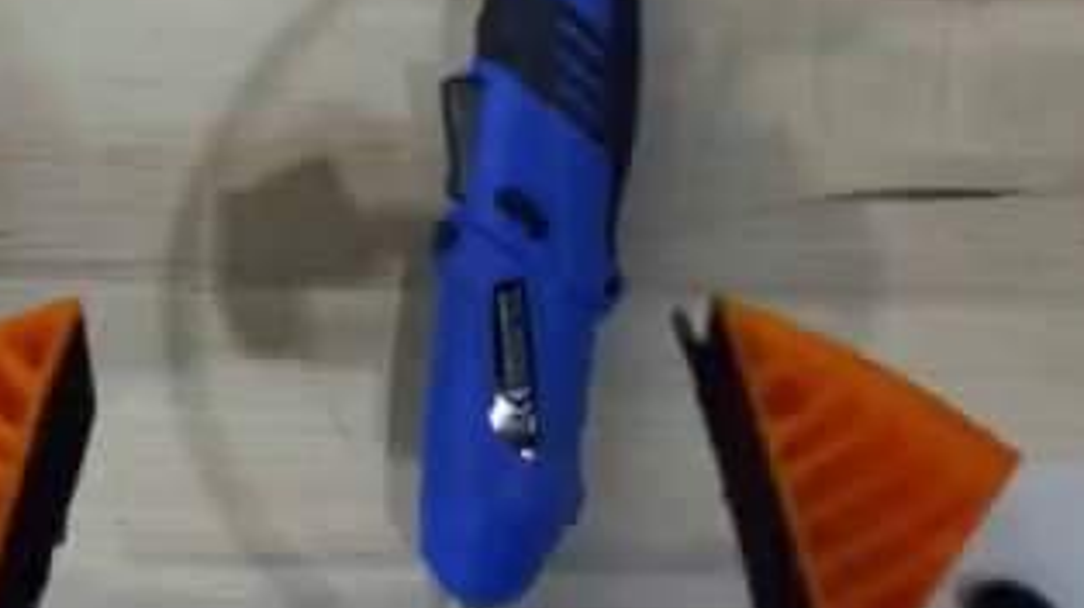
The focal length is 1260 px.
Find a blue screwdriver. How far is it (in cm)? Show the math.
Location: (543, 98)
Opposite edges: (438, 268), (620, 280)
Apparent span = √((620 - 438)² + (280 - 268)²) = 182 px
Actual span ≈ 5.1 cm
Distance = focal length × actual span / apparent span = 1260 × 5.1 / 182 = 35.3 cm
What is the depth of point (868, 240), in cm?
38.2
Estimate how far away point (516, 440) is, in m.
0.345
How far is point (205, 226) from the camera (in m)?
0.382
